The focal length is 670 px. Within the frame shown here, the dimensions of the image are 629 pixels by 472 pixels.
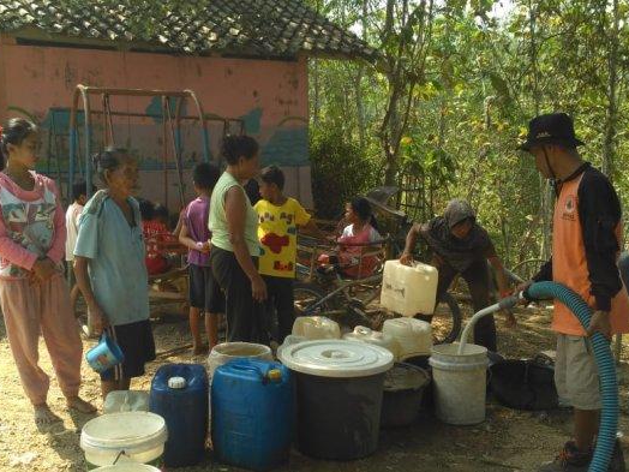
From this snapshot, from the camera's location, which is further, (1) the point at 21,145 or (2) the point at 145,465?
(1) the point at 21,145

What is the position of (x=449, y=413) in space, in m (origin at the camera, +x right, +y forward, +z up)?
(0.87, 4.35, -1.15)

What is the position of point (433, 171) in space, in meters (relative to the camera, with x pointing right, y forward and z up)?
(1.77, 10.00, 0.96)

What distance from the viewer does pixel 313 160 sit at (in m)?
12.5

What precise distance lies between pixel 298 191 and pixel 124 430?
856 cm

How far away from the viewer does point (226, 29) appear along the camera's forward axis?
10197 mm

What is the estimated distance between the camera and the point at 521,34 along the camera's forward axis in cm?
862

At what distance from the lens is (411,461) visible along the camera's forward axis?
3.88 m

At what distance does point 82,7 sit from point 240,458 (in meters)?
8.02

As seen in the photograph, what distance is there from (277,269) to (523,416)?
6.72 feet

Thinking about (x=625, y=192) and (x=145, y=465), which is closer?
(x=145, y=465)

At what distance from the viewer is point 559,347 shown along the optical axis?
360 cm

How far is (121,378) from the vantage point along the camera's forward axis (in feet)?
12.8

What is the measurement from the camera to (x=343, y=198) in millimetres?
12217

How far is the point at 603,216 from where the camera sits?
10.4 feet

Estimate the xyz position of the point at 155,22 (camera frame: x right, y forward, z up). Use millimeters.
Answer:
(-2116, 8907, 2842)

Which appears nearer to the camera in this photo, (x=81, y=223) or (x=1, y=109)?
(x=81, y=223)

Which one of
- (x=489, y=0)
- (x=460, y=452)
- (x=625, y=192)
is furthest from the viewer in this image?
(x=625, y=192)

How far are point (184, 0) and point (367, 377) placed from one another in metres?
3.80

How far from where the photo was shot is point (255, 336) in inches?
178

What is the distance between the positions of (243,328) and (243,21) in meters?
6.96

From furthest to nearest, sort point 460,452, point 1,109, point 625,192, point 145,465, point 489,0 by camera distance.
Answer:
point 625,192
point 1,109
point 489,0
point 460,452
point 145,465

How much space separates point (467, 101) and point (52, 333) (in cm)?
1305
